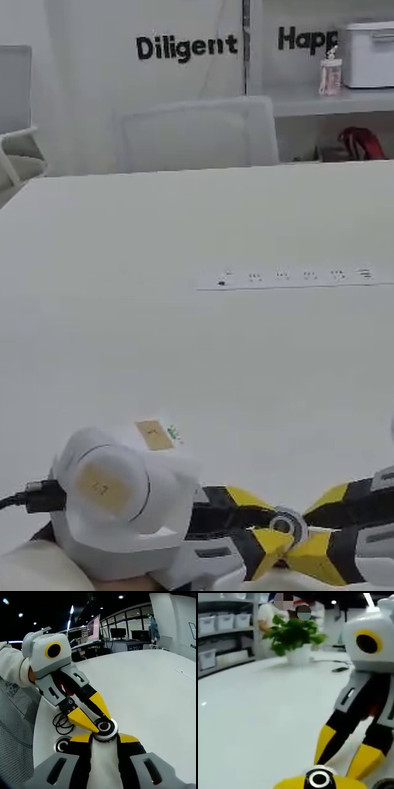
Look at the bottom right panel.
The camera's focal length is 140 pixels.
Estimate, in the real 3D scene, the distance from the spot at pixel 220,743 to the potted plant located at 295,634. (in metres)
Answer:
0.642
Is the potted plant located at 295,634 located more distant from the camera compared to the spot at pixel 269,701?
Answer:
Yes
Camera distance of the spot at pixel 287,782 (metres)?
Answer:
0.084
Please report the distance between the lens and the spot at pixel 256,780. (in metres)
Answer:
0.133
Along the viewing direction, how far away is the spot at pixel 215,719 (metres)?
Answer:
0.277
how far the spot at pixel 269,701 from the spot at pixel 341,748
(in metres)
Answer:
0.221
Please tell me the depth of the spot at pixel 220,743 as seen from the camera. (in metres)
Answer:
0.199
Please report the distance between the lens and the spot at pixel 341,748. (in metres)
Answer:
0.171
